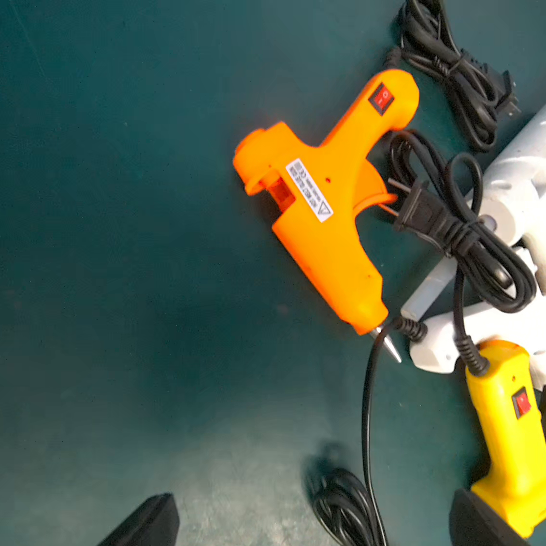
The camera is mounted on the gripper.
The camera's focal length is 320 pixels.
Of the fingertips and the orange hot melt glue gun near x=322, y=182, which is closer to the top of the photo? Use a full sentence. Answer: The orange hot melt glue gun near x=322, y=182 is nearer the top of the photo than the fingertips.
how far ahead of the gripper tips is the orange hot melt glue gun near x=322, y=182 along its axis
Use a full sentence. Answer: The approach depth from the fingertips to the orange hot melt glue gun near x=322, y=182 is about 0.088 meters.
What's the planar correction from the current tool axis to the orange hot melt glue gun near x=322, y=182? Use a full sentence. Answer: To center the orange hot melt glue gun near x=322, y=182 on the tool axis, the gripper moves 0.001 meters right and 0.069 meters up.
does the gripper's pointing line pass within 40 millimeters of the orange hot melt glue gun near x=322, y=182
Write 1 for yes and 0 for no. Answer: 0
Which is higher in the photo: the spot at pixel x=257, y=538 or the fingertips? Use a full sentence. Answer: The fingertips are higher in the photo.
